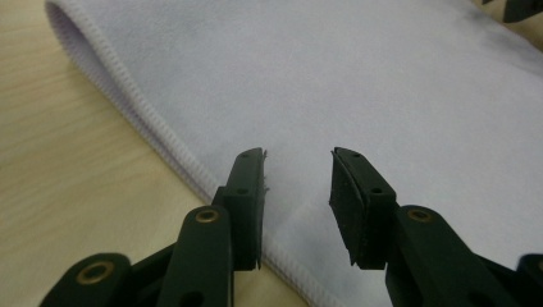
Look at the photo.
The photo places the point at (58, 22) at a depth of 6 inches.
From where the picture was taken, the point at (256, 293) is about 4 inches away.
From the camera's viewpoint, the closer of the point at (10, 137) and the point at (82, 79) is the point at (10, 137).
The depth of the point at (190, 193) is 5 inches.
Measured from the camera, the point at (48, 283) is 4 inches away.
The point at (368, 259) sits 3 inches from the camera.
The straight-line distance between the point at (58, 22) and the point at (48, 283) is 5 inches.
